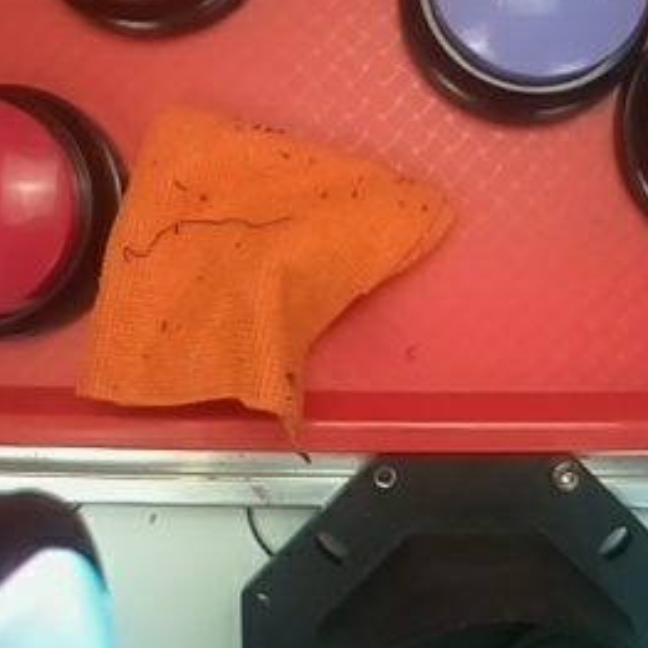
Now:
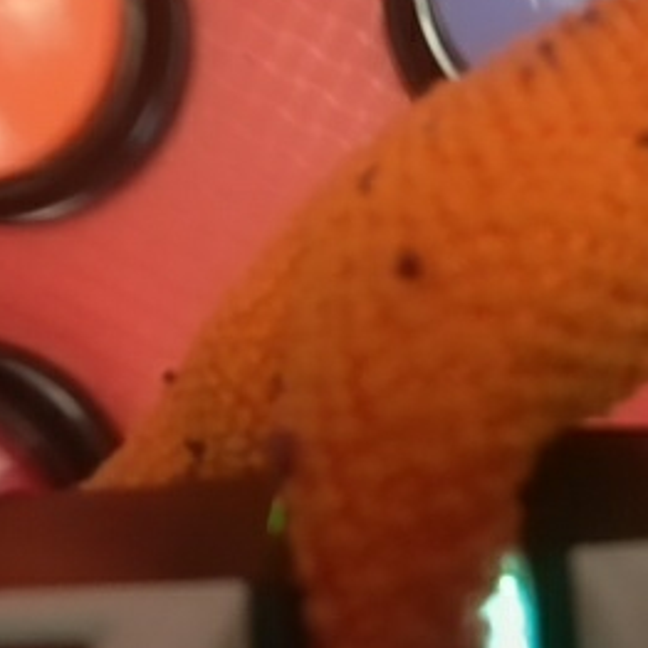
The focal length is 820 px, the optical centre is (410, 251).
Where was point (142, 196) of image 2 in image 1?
[205, 43]
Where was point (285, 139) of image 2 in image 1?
[311, 36]
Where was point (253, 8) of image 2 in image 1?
out of view
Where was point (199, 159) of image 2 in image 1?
[251, 31]
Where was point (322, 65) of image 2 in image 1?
out of view
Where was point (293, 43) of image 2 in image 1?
out of view
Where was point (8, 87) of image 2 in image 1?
out of view
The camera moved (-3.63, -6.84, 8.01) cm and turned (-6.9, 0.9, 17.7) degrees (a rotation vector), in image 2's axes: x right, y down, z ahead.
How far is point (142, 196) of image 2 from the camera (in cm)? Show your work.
Same point in image 1: (205, 43)
Lens distortion: small
With the camera's turn undone = (205, 43) rotated by (6.9, -0.9, -17.7) degrees = (113, 13)
Disparity in y = 13 − 196 = -183 px
Pixels from centre = 13 − 251 = -238 px
Depth = (focal length × move down − pixels from centre × move ahead) / disparity = (820 × (-6.84) − (-238) × 8.01) / (-183) = (-5608.8 − (-1906.38)) / (-183) = -3702.42 / (-183) = 20.2 cm
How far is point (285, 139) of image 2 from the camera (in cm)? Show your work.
Same point in image 1: (311, 36)
Lens distortion: small
With the camera's turn undone = (311, 36) rotated by (6.9, -0.9, -17.7) degrees = (215, -28)
Disparity in y = -28 − 139 = -167 px
Pixels from centre = -28 − 251 = -279 px
Depth = (focal length × move down − pixels from centre × move ahead) / disparity = (820 × (-6.84) − (-279) × 8.01) / (-167) = (-5608.8 − (-2234.79)) / (-167) = -3374.01 / (-167) = 20.2 cm
